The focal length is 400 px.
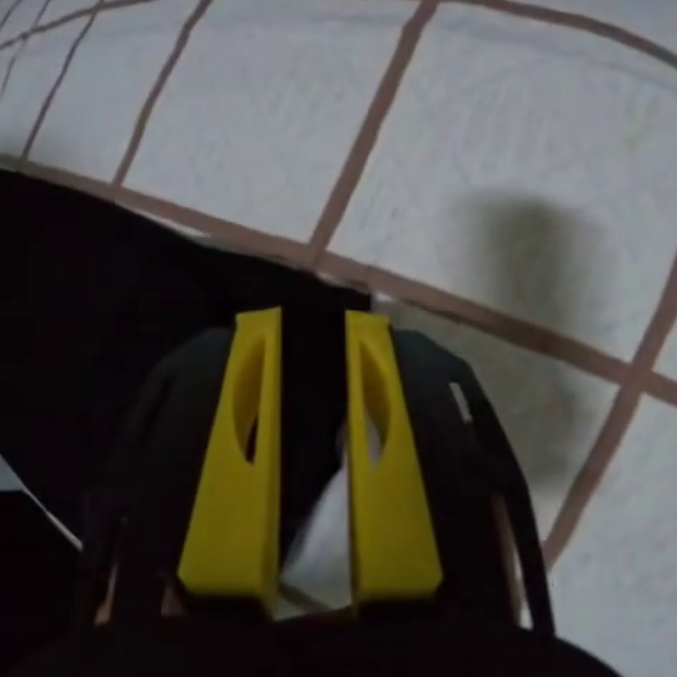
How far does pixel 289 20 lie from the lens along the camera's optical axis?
0.342m

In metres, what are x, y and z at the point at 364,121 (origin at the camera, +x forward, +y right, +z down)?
(0.313, 0.023, -0.184)

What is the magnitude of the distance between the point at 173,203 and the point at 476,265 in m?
0.294

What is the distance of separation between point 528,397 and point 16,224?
639 millimetres

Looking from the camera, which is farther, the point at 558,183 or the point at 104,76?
the point at 104,76

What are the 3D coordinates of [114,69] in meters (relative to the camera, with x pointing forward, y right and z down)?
(0.424, -0.298, -0.373)

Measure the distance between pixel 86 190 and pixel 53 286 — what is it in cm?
12.6

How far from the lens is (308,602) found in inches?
12.02

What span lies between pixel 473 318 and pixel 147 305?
28.3 centimetres

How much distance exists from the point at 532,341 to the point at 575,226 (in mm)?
92

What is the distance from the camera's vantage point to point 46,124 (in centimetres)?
47.0

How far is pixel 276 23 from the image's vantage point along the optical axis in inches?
13.66

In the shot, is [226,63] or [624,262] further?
[226,63]

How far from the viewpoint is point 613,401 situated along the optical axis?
246 millimetres

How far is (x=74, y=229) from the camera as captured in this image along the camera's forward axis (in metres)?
0.395

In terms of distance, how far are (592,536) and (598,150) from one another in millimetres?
292

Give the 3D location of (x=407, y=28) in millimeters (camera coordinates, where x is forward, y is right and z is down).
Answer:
(304, 65, -286)

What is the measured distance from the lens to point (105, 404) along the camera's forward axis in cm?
36.6

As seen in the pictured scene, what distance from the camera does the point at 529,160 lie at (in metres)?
0.271

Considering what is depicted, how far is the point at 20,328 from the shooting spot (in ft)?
1.384

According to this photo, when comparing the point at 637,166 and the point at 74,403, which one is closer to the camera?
the point at 637,166
